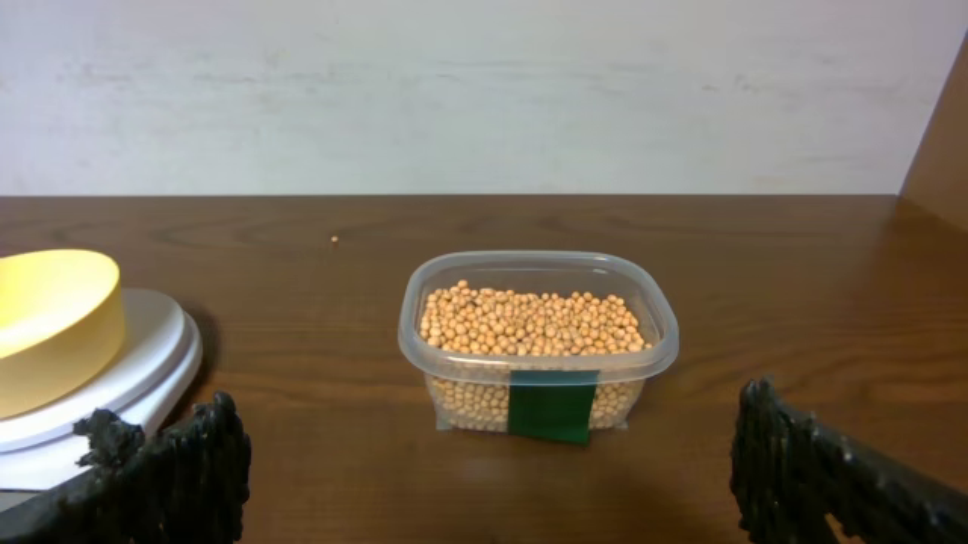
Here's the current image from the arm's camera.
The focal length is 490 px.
**Question:** Work out how far left or right the white scale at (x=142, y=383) is from the claw.
**Answer:** left 20.1 cm

**Question:** how far the pale yellow bowl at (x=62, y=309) from gripper fingers
**Answer:** roughly 36.0 cm

**Question:** Estimate depth: the white scale.
**Answer:** roughly 28.9 cm

